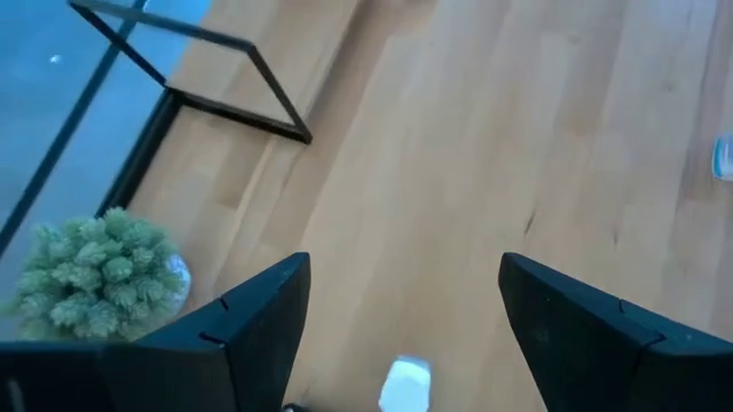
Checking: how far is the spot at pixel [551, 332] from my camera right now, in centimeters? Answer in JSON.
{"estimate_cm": 7.8}

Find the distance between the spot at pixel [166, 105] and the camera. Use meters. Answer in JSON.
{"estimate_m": 0.499}

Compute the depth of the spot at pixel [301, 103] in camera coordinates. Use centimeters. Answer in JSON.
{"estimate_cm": 43.8}

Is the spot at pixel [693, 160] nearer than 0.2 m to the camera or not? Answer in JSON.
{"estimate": false}

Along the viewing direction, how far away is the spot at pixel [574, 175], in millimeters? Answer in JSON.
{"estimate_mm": 416}

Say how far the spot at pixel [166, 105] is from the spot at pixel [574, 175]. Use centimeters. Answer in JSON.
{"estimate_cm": 52.3}

